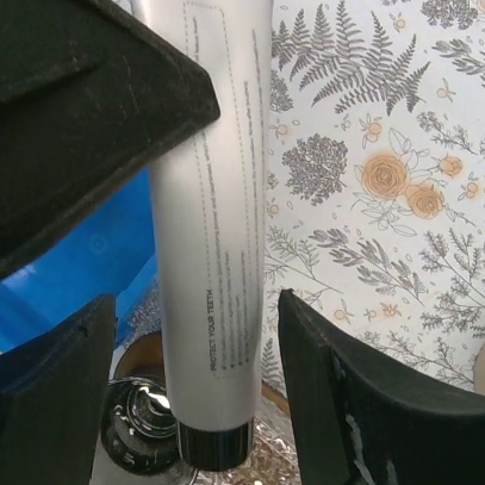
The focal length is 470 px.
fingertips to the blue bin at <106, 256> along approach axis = 18.2 cm
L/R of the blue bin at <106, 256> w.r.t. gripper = Left
